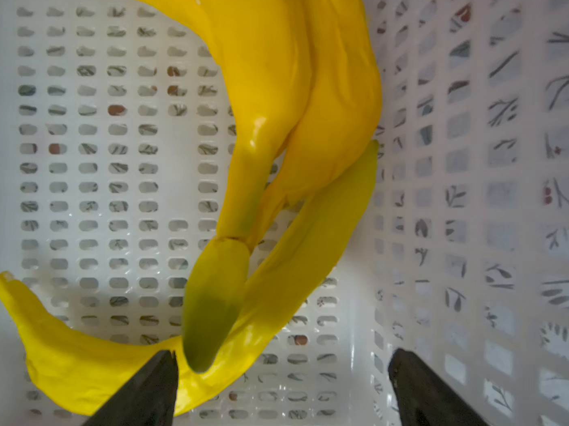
Operator: Find the depth of the yellow banana near (79,366). Answer in a sentence.
Robot: In this image, the depth of the yellow banana near (79,366) is roughly 125 millimeters.
Operator: The yellow banana near (79,366), left of the hand or right of it? Answer in a sentence.
Robot: Relative to the end effector, the yellow banana near (79,366) falls on the left.
